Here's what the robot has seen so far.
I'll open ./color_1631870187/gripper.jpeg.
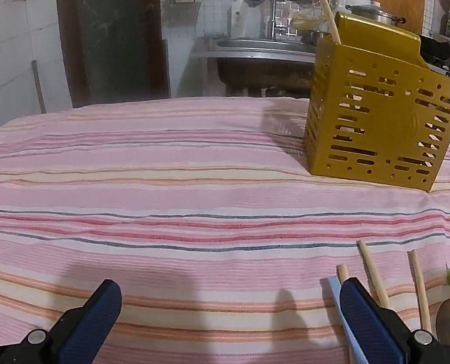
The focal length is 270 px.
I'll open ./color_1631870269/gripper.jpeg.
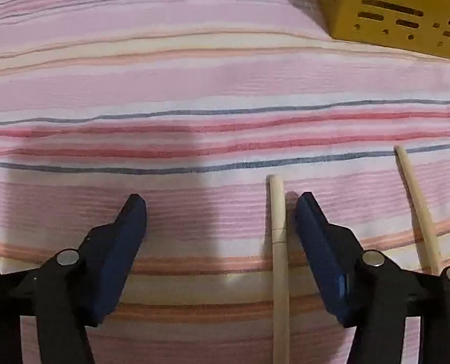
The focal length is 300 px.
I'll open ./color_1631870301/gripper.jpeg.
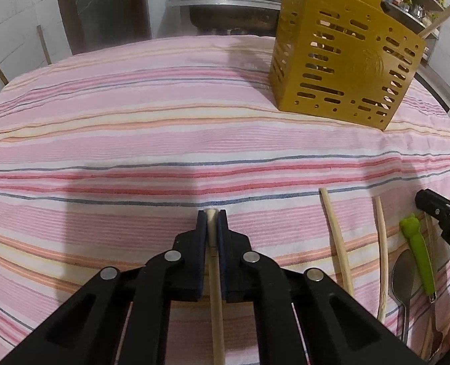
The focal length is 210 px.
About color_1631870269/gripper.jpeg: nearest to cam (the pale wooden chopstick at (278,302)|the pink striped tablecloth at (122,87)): The pale wooden chopstick.
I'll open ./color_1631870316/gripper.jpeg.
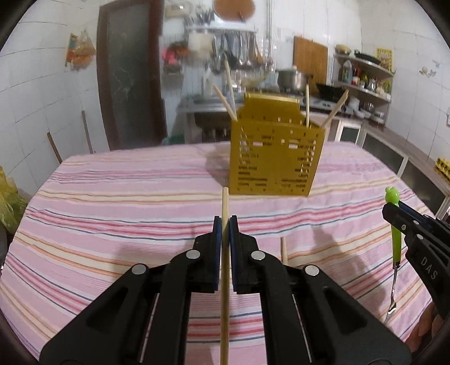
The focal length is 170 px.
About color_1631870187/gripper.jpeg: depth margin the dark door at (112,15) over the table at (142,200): 100.0 cm.
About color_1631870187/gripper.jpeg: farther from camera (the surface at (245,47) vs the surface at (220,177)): The surface at (245,47).
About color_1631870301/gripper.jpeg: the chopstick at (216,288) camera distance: 10.4 cm.
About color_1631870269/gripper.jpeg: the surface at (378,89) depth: 15.6 cm.
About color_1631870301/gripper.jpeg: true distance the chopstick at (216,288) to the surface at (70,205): 11.6 cm.
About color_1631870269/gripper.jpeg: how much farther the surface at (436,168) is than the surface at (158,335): 3.0 cm.
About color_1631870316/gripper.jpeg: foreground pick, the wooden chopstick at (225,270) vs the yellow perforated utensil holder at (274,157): The wooden chopstick.
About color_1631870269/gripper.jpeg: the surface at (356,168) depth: 13.4 cm.
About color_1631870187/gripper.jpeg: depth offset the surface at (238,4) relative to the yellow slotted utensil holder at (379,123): 96.1 cm.
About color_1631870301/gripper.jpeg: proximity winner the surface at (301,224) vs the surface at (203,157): The surface at (301,224).
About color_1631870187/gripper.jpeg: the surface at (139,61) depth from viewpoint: 140.6 cm.
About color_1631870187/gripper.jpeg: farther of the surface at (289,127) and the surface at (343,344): The surface at (289,127).
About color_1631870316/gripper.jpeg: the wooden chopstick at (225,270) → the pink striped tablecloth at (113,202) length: 26.2 cm.
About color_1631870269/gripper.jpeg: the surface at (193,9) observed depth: 18.5 cm.
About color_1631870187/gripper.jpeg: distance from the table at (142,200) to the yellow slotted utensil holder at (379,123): 22.4 cm.
